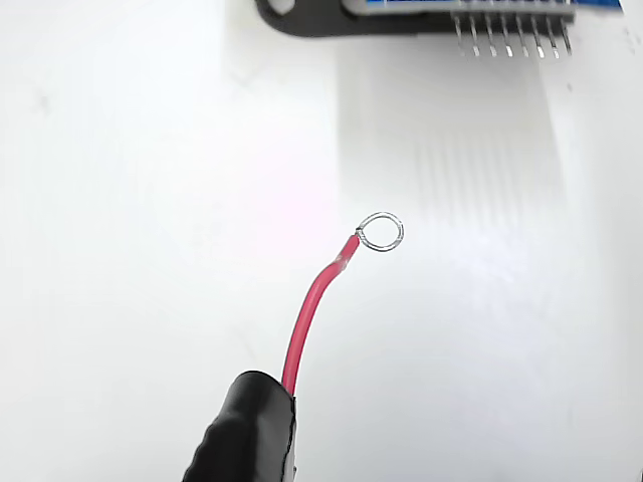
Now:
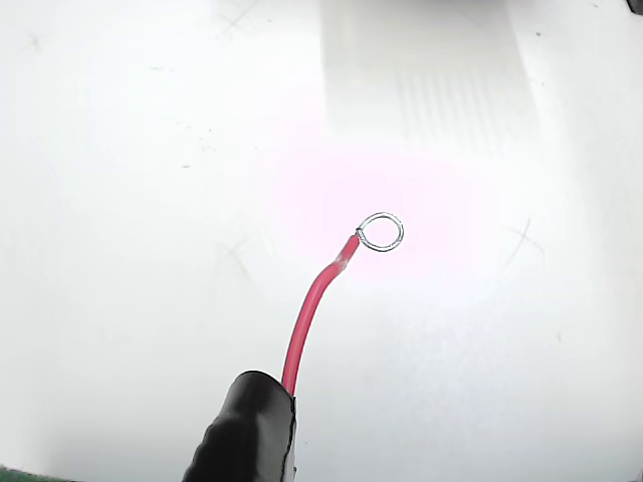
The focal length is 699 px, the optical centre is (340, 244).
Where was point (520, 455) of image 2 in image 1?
out of view
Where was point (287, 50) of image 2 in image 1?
[299, 110]
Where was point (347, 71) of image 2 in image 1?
[361, 135]
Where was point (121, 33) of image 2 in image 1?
[128, 88]
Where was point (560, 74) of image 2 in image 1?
[590, 134]
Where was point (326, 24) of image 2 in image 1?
[340, 79]
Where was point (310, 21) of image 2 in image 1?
[325, 75]
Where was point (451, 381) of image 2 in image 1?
out of view
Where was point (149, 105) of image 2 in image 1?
[155, 172]
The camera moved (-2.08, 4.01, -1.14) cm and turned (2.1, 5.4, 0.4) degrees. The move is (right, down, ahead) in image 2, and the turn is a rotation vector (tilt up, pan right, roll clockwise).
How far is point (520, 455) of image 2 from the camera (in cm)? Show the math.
Match in image 1: out of view, so can't triangulate
Depth ≈ 22.2 cm
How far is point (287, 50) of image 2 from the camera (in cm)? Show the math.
Match in image 1: (299, 110)
Lens distortion: too large to triangulate
Depth ≈ 29.4 cm
